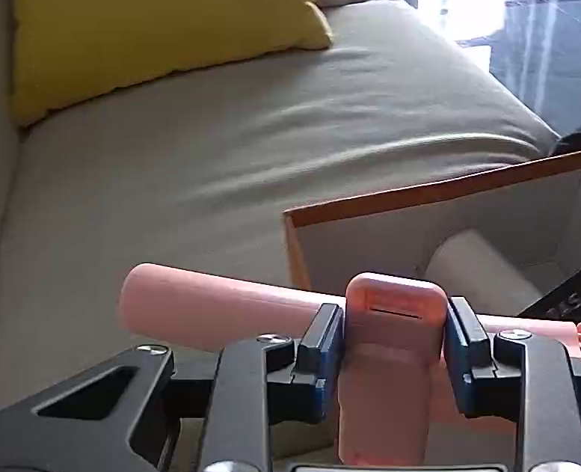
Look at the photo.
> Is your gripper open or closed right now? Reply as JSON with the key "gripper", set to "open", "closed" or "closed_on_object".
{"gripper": "closed_on_object"}
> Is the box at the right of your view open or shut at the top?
Open at the top
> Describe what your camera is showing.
Two dark gripper fingers hold a pink object with a long rounded handle beside an open, brown-rimmed box, with a light grey sofa and a yellow cushion behind.
> I'd like the distance from the camera to the point at [431, 112].
about 51.5 cm
> Can you measure the point at [399, 149] to the orange-rimmed cardboard box at [437, 196]?
about 15.8 cm
> Check: the point at [307, 112] nearer than 100 cm to camera? (Y/N)
Y
> Tell which is farther away: the grey sofa at [214, 145] or the orange-rimmed cardboard box at [437, 196].
the grey sofa
